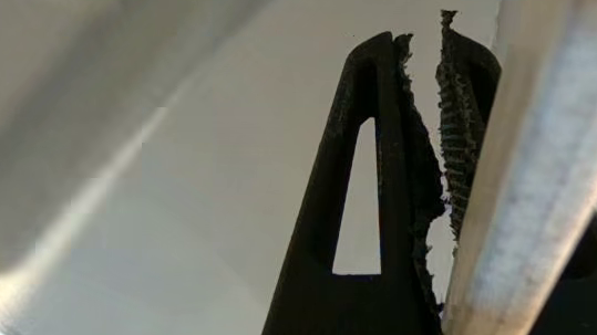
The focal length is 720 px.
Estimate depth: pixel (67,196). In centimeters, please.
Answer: 32.8 centimeters
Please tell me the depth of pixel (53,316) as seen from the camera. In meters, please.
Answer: 0.314 meters
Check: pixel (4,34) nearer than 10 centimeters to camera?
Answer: nope
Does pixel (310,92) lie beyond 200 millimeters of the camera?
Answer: yep
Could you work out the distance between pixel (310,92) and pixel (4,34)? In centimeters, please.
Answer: 13.4 centimeters
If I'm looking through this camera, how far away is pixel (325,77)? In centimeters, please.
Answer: 33.8 centimeters
